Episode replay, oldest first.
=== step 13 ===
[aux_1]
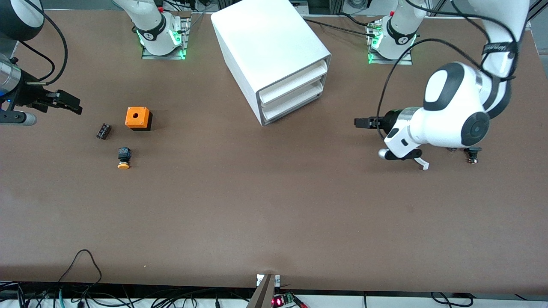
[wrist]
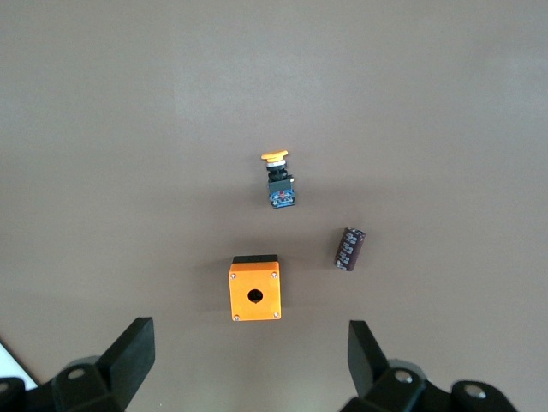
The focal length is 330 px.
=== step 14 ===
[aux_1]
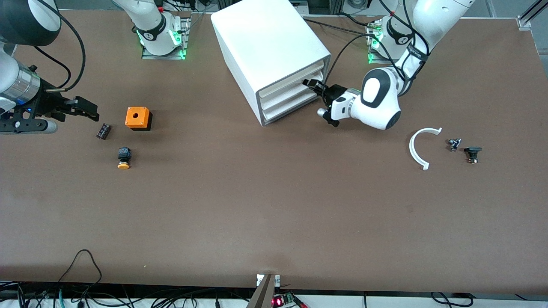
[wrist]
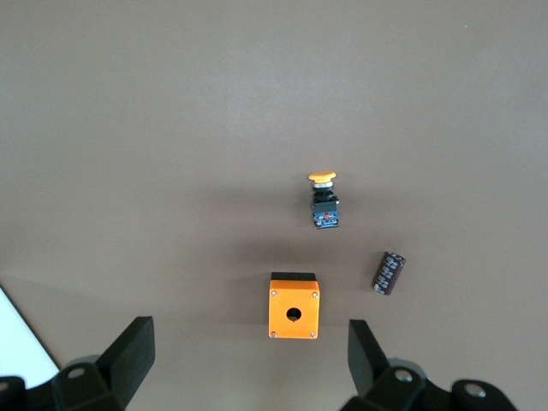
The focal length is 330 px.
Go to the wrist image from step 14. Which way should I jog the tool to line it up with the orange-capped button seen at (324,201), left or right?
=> Right, that's it.
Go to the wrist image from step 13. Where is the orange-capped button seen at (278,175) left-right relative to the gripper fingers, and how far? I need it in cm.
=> Probably 1.7 cm to the right.
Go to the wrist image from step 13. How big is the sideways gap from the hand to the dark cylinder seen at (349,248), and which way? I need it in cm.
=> About 12.6 cm to the right, I think.
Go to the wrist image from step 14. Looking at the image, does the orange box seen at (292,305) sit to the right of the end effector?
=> Yes.
